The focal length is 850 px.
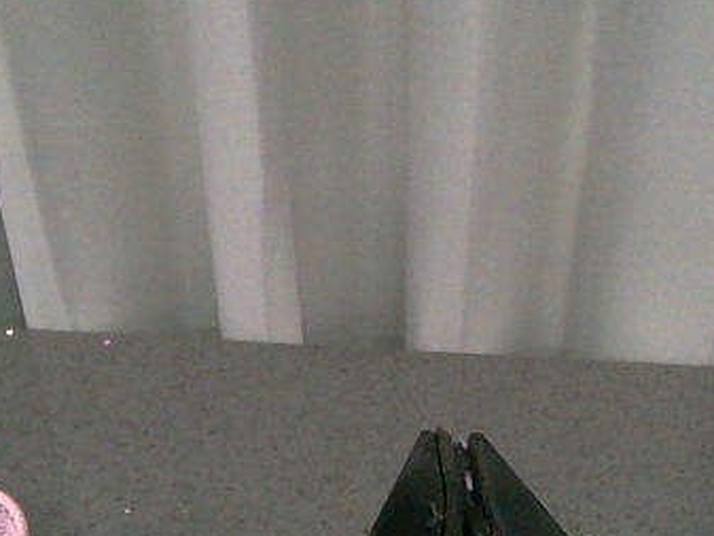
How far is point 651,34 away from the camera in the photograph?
512 mm

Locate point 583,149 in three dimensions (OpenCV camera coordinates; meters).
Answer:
(0.152, -0.079, 0.564)

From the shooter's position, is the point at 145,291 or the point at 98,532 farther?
the point at 145,291

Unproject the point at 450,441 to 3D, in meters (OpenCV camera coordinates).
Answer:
(0.011, 0.020, 0.097)

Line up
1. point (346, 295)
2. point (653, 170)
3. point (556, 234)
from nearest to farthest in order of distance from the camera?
point (653, 170)
point (556, 234)
point (346, 295)

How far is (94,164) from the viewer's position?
599mm

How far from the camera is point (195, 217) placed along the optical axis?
637 mm

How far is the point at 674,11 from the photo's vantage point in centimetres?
50.0

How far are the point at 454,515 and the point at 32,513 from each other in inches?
18.32

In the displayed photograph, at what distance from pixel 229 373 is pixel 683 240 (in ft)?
1.077

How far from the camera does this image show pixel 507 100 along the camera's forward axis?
1.751ft

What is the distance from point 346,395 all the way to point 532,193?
0.188m

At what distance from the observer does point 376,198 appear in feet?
1.987

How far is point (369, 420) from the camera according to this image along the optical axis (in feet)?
1.836

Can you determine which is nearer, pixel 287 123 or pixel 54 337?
pixel 287 123

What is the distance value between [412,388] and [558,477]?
0.408ft

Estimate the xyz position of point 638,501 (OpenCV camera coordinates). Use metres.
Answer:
(0.164, 0.136, 0.488)

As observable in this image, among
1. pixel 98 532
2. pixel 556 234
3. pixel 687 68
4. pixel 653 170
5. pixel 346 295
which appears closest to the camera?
pixel 98 532

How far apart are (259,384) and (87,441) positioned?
0.120m

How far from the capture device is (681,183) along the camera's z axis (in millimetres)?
548

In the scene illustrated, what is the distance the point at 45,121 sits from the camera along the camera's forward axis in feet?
1.861

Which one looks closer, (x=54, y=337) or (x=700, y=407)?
(x=700, y=407)
